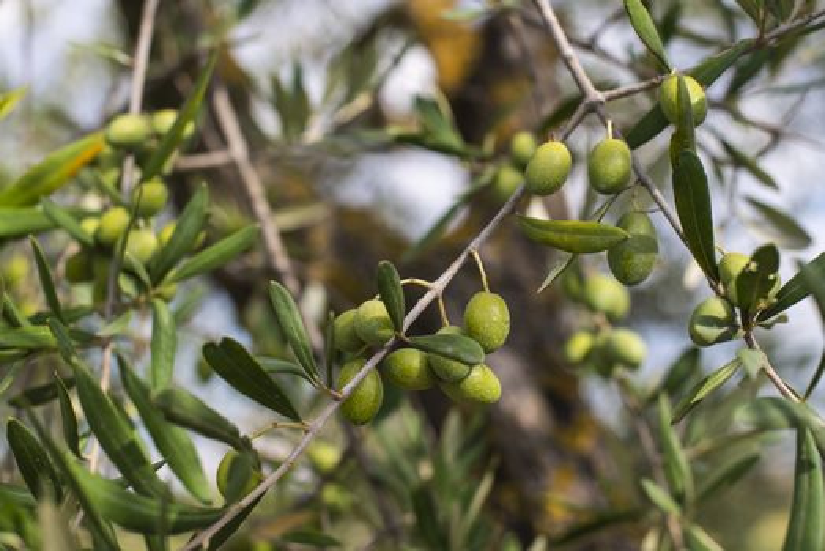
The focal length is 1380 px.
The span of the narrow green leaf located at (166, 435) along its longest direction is 5.1 cm.
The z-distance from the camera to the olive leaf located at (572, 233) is 42.5 cm.
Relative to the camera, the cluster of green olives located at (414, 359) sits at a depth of 42.9 cm.
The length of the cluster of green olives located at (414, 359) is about 5.1 cm.
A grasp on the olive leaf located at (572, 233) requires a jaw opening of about 1.0 cm.
